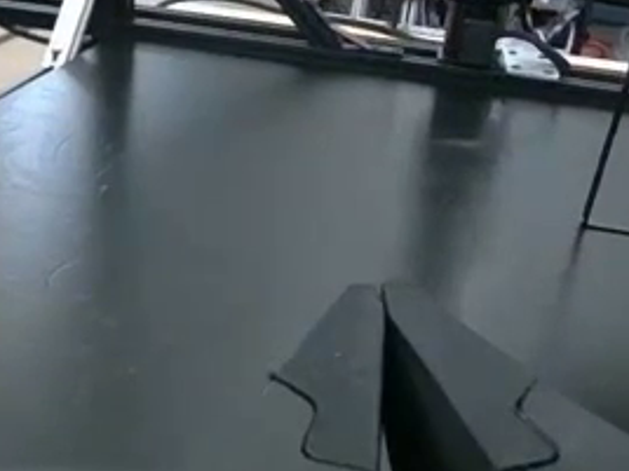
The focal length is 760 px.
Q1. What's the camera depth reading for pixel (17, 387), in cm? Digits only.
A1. 31.5

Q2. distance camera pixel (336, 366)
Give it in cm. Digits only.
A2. 7.8

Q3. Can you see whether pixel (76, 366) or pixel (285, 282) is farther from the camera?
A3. pixel (285, 282)

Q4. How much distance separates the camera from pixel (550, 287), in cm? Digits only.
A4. 41.6

